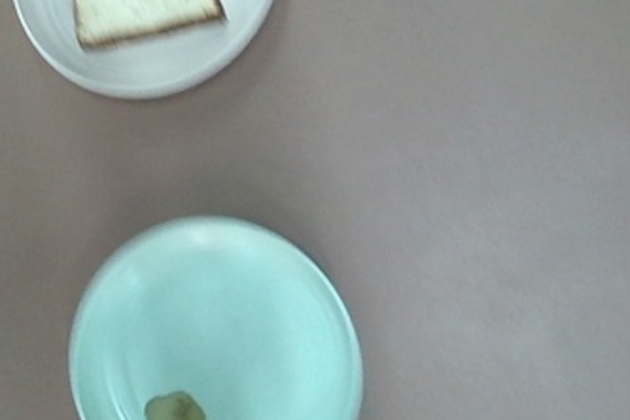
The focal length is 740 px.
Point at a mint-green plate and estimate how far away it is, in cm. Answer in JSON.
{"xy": [284, 326], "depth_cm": 49.5}
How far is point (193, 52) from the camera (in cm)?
51.4
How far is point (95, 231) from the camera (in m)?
0.533
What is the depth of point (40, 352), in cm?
53.8
